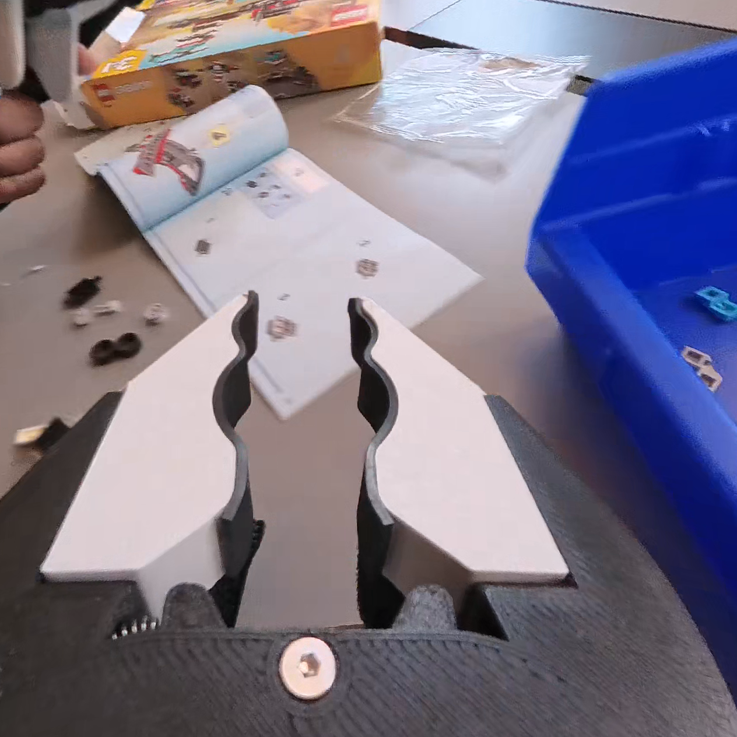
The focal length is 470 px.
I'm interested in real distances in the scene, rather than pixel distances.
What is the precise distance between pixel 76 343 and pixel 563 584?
0.939 feet

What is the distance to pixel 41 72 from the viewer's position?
246 millimetres

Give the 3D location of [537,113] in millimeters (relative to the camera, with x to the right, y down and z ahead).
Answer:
(111, -173, 325)

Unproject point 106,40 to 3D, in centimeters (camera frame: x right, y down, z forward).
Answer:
(-28.9, -36.3, 46.5)

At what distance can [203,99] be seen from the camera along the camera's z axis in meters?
0.393

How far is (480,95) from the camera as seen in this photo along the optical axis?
1.116 ft

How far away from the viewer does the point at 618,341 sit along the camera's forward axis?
0.166 m

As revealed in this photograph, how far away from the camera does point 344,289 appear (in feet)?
0.855

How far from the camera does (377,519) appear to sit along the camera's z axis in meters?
0.074

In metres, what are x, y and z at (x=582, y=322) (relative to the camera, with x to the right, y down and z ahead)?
(0.076, -0.018, 0.182)

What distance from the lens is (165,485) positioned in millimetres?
72

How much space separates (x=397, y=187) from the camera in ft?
1.003

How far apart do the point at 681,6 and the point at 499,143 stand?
0.213m

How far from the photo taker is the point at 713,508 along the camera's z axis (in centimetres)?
14.2
